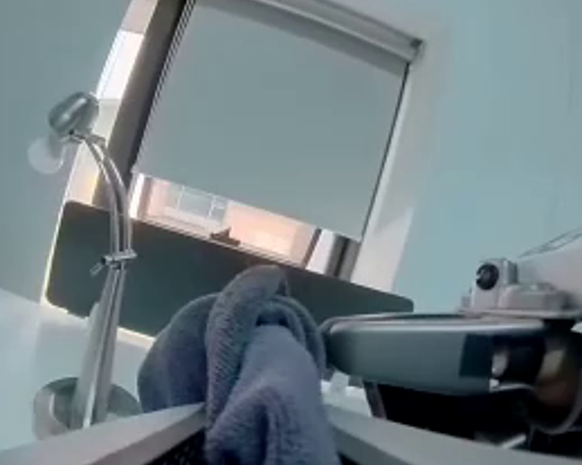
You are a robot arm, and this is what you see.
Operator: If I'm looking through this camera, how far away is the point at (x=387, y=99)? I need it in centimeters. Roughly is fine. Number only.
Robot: 101
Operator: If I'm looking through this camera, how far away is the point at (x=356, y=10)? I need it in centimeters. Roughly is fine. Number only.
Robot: 94
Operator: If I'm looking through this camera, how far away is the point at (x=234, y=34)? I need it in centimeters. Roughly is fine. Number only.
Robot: 91
